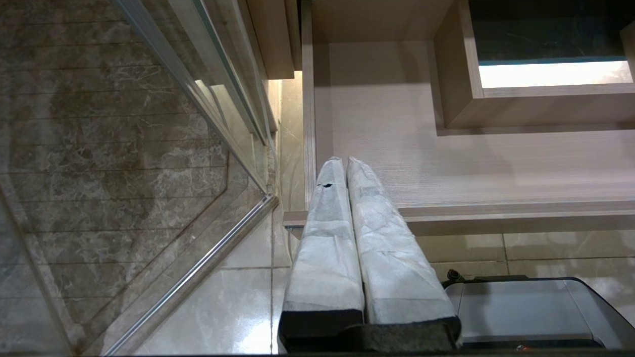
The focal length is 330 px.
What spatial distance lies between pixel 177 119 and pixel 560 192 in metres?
0.811

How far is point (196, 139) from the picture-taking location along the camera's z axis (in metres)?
0.796

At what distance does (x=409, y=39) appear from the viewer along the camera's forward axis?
0.610 metres

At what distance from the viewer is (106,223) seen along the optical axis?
2.390 feet

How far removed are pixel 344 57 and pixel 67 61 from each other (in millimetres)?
747

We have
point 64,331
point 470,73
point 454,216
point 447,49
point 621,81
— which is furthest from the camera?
point 64,331

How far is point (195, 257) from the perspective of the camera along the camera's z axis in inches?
27.72

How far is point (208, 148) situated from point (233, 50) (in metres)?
0.352

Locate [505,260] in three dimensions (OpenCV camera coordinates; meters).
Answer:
(0.422, 0.185, 0.739)

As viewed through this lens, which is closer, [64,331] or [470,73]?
[470,73]

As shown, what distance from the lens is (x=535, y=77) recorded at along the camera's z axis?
0.608 meters

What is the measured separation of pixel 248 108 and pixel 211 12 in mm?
207

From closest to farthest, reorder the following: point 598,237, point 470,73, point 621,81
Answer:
1. point 470,73
2. point 621,81
3. point 598,237

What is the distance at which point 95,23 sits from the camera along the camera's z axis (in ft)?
2.880

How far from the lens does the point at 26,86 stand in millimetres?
833

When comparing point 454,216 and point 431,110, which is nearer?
point 454,216

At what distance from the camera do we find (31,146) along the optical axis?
2.576 feet

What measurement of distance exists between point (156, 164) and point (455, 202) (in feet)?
2.147

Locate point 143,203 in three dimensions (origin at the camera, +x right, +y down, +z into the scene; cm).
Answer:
(-39.8, 5.7, 74.3)

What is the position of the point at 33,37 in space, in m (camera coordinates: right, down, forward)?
(-0.758, -0.375, 0.872)

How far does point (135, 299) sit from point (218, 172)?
0.324 meters

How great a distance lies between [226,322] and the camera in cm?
69.2

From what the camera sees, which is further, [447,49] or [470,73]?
[447,49]
